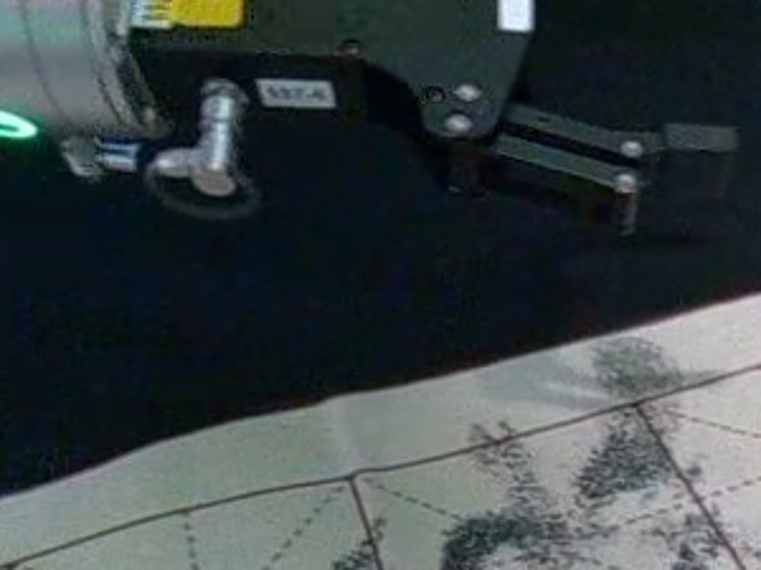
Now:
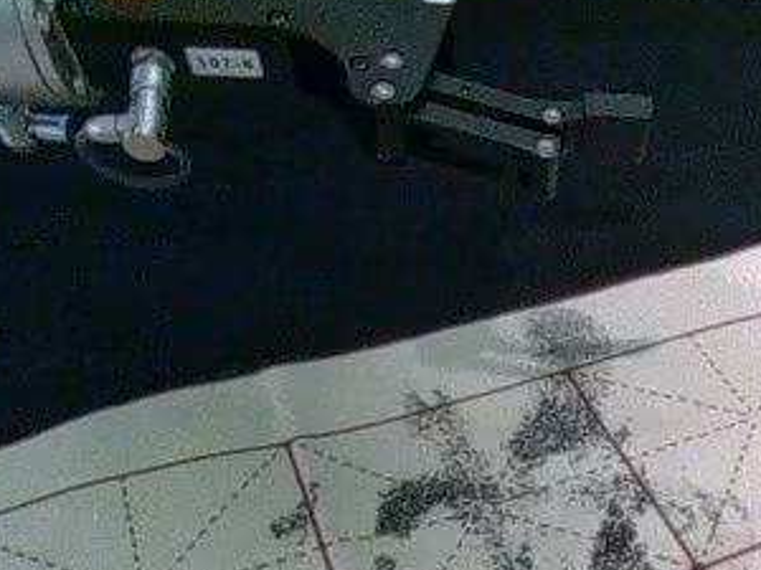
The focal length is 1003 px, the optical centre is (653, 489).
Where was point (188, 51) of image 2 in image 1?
[260, 83]
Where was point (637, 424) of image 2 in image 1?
[709, 461]
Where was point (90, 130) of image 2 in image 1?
[160, 164]
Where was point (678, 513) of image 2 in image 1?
[753, 557]
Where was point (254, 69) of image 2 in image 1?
[326, 100]
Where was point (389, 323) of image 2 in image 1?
[454, 351]
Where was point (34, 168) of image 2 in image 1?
[103, 190]
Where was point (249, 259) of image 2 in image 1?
[314, 284]
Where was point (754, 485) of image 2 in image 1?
out of view
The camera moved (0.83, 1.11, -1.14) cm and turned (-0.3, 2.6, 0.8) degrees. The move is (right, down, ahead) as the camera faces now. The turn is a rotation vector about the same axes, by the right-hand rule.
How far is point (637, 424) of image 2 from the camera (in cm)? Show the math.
Match in image 1: (709, 461)
Lens distortion: small
Corrected for the turn = (709, 461) rotated by (0.3, -2.6, -0.8) degrees = (663, 455)
Parallax in y = 455 - 424 = 31 px
Pixels from centre = 455 - 489 = -34 px
Depth = (focal length * move down - pixels from centre * move ahead) / parallax = (1003 * 1.11 - (-34) * (-1.14)) / 31 = (1113.33 - 38.76) / 31 = 1074.57 / 31 = 34.7 cm
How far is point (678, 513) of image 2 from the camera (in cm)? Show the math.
Match in image 1: (753, 557)
Lens distortion: small
Corrected for the turn = (753, 557) rotated by (0.3, -2.6, -0.8) degrees = (708, 550)
Parallax in y = 550 - 513 = 37 px
Pixels from centre = 550 - 489 = 61 px
Depth = (focal length * move down - pixels from centre * move ahead) / parallax = (1003 * 1.11 - 61 * (-1.14)) / 37 = (1113.33 - (-69.54)) / 37 = 1182.87 / 37 = 32.0 cm
